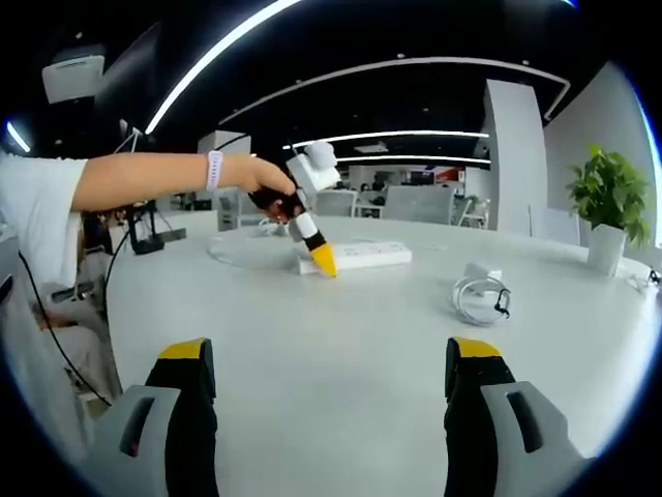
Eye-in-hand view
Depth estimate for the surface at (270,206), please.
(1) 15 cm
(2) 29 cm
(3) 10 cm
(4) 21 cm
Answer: 2
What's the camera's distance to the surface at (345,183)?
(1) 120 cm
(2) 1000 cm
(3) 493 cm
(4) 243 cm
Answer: 3
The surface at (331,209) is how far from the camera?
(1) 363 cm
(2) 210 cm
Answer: 2
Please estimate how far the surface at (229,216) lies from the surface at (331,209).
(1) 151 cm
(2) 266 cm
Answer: 2
